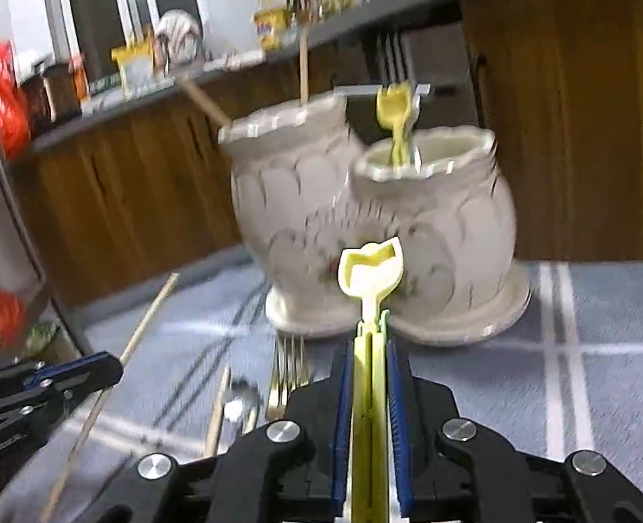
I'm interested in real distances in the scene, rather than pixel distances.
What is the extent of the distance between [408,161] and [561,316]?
0.140 meters

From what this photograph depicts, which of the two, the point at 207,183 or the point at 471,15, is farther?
the point at 207,183

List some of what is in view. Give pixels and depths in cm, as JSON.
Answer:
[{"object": "yellow-green plastic utensil", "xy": [370, 416], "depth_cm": 10.3}]

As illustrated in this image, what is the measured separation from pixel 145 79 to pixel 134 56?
0.138 meters

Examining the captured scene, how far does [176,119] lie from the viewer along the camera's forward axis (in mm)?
1397

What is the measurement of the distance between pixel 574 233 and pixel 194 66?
1775mm

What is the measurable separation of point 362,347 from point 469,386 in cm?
12.4

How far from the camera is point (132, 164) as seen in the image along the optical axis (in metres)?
1.406

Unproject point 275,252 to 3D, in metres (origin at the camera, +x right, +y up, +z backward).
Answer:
(-0.027, 0.005, -0.242)

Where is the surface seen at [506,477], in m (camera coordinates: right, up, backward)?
(0.031, -0.038, -0.060)

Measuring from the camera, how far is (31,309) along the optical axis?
659 millimetres

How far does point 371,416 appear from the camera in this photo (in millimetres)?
103

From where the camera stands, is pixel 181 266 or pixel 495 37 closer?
pixel 495 37

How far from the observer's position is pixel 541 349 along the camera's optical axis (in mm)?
216

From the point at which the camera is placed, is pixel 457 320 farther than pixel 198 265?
No

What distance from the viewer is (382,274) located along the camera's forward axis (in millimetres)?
152

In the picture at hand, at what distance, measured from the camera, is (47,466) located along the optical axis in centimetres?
22.3

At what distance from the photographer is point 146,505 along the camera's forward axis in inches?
2.30
